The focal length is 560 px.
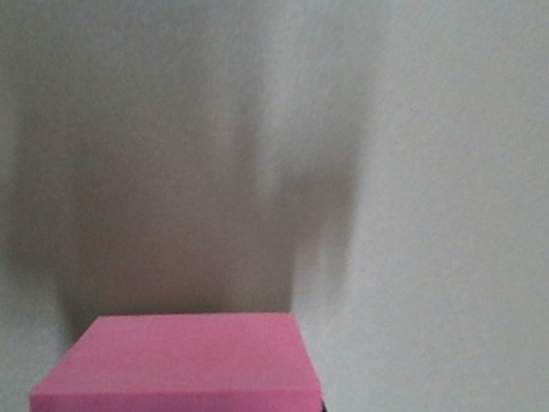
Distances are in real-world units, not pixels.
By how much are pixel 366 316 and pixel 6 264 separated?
0.371 feet

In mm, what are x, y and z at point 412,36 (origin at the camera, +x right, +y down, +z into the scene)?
(39, -48, 163)

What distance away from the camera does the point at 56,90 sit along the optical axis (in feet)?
0.490

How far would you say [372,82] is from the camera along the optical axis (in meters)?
0.164

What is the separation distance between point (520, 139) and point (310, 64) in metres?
0.070

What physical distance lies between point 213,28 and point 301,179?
0.050 m

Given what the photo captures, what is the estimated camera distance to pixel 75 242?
16.1 centimetres

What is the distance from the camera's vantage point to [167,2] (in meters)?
0.149

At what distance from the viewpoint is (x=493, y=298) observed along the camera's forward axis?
0.189 metres

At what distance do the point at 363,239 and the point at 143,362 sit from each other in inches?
3.17

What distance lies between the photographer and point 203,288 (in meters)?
0.171

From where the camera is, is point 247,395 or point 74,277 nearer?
point 247,395

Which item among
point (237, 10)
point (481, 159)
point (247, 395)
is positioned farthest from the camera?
point (481, 159)

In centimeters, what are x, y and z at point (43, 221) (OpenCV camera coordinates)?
(-6.7, 0.4, 15.8)

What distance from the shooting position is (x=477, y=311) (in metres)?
0.189

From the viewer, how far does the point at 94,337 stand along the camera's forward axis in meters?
0.143

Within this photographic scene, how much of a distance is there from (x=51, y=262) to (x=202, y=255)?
1.78 inches

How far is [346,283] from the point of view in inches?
7.04

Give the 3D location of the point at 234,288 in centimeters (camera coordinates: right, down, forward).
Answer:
(-1.3, 2.6, 17.3)

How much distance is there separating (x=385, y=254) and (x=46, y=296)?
0.105 metres

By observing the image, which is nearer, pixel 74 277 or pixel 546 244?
pixel 74 277

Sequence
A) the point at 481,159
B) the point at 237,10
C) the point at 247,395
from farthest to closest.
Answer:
the point at 481,159, the point at 237,10, the point at 247,395
